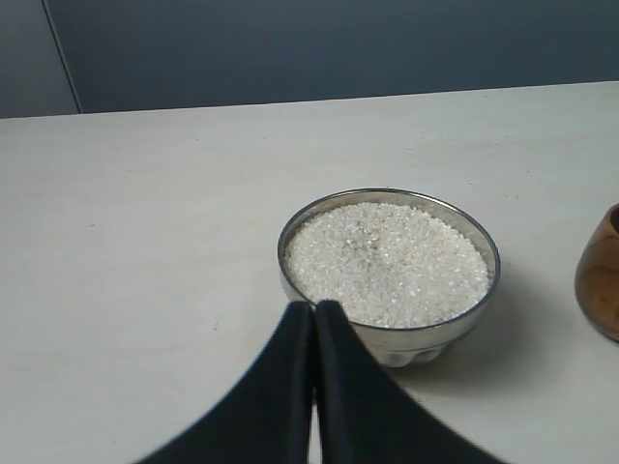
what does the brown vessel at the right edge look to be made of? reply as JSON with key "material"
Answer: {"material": "wood"}
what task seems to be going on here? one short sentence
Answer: The gripper seems to be reaching toward a metal bowl of white, rice-like grains, maybe to pick it up or scoop from it.
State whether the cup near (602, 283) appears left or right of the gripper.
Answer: I'm going with right.
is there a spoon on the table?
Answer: No, no spoon in view.
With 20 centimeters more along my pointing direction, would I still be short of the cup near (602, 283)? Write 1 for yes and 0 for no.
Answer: 0
